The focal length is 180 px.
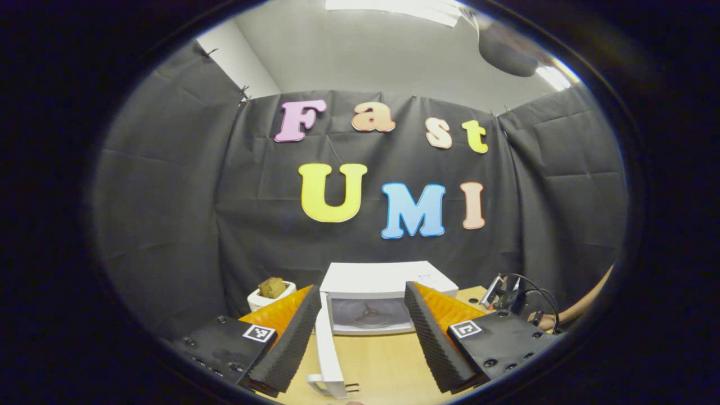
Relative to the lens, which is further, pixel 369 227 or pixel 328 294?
pixel 369 227

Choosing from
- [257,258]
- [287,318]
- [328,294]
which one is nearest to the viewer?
[287,318]

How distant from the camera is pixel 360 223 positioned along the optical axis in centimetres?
86.4

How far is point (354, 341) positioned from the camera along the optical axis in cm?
47.1

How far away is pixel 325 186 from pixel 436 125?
2.784 ft

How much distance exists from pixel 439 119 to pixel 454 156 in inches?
12.90

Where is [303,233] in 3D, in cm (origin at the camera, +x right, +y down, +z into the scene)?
(-27.4, 15.2, 81.9)

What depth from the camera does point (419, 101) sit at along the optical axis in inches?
40.56

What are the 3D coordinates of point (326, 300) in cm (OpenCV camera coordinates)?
(-9.4, 29.4, 42.5)

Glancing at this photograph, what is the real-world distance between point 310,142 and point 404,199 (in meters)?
0.615

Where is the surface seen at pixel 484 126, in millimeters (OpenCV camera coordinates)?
(990, -721, 1048)

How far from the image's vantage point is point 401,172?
0.926m

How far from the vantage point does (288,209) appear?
825 mm

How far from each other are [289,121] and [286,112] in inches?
3.84

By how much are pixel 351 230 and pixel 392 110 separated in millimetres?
881

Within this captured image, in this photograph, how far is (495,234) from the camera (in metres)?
0.889

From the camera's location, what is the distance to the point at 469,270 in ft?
2.843

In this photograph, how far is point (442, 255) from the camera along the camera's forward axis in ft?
2.868

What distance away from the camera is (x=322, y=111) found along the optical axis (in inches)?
37.31

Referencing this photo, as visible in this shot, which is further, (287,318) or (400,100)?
(400,100)

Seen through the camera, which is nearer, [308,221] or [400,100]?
[308,221]

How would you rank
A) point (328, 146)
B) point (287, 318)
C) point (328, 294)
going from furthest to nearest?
point (328, 146) > point (328, 294) > point (287, 318)

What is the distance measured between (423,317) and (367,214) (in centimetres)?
78.8
